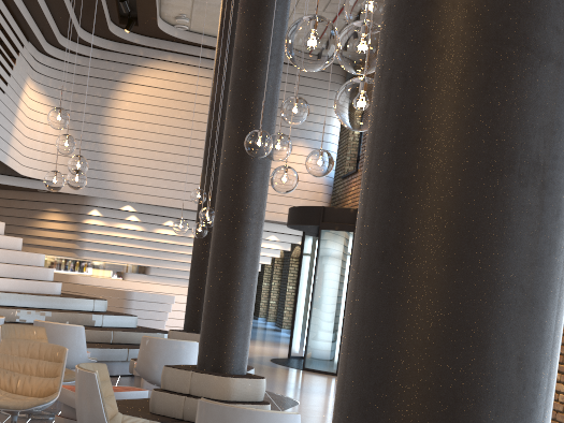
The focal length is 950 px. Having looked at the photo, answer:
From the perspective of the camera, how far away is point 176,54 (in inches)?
759

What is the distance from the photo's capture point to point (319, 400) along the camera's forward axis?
11.8 metres

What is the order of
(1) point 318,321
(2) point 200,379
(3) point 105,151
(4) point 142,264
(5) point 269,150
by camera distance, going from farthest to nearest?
(4) point 142,264
(3) point 105,151
(1) point 318,321
(2) point 200,379
(5) point 269,150

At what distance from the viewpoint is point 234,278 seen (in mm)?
6865

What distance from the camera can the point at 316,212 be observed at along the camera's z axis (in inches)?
638

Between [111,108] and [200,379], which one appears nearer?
[200,379]

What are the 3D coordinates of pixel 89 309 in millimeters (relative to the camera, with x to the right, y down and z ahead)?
(-2576, 1311, 12490)

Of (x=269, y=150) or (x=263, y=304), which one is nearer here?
(x=269, y=150)

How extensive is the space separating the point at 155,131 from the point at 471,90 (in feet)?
58.7

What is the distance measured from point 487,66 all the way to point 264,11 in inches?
219

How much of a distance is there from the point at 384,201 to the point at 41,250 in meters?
18.7

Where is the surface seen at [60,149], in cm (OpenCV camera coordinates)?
(-178, -50, 757)

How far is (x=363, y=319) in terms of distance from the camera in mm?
1650

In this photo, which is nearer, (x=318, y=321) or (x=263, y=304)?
(x=318, y=321)

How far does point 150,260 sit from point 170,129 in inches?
113

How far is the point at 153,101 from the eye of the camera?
19215 mm

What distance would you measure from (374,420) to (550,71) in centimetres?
63

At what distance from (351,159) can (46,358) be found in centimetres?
1471

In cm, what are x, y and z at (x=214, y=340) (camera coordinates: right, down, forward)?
(-49, 94, 684)

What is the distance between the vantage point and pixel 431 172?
1.60 meters

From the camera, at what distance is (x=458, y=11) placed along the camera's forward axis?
161 centimetres

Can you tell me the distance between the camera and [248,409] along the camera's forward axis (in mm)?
4774

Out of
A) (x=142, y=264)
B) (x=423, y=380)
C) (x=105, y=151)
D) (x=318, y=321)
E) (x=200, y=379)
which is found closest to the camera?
(x=423, y=380)
